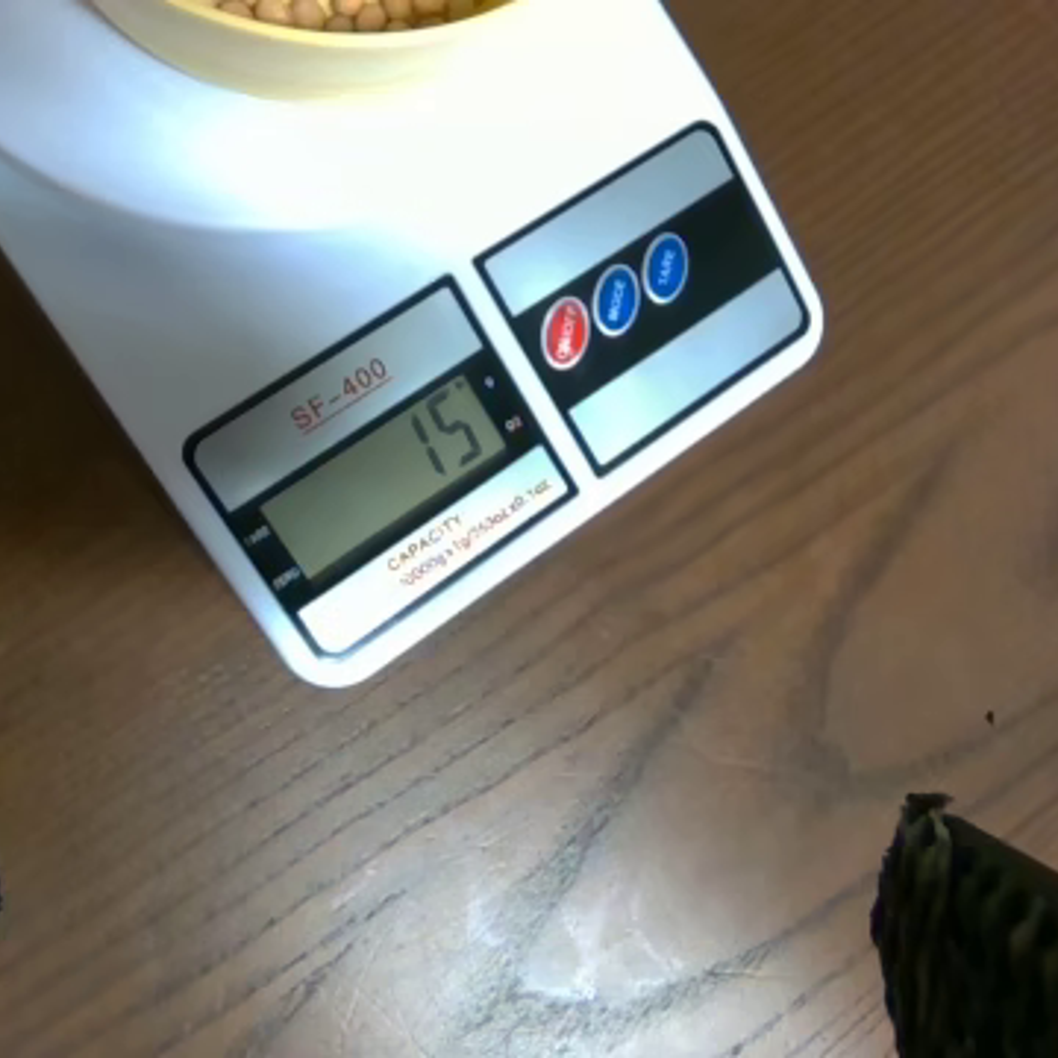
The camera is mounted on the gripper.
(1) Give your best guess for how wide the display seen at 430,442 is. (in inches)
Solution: 0.7 in.
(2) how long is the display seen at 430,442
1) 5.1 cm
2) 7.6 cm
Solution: 1) 5.1 cm
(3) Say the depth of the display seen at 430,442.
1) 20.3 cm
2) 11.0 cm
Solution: 1) 20.3 cm
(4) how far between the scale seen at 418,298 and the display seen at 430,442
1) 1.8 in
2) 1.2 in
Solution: 2) 1.2 in
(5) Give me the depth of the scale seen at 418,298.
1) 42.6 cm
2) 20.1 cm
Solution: 2) 20.1 cm
